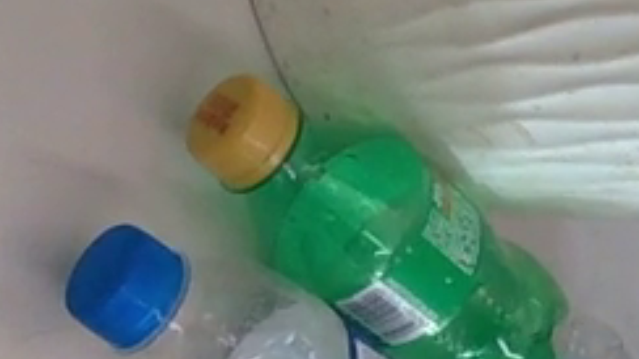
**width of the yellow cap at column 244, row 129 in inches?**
1.1

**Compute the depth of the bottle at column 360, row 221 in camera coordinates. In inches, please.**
12.0

